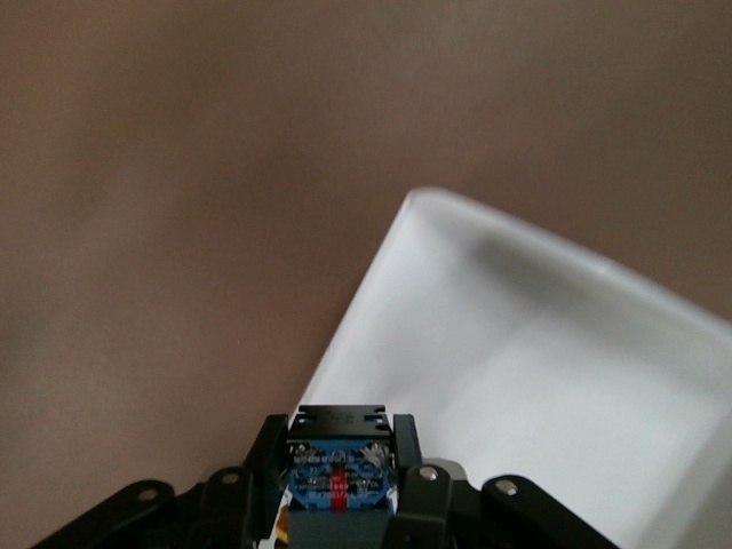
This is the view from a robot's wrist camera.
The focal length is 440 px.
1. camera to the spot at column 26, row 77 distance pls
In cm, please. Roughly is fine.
32
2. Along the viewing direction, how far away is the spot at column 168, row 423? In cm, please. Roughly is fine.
36
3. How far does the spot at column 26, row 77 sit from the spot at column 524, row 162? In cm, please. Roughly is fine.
38
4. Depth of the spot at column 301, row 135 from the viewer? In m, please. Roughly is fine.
0.33
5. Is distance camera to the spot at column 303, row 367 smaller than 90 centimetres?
Yes
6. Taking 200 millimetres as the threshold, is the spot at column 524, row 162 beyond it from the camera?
Yes
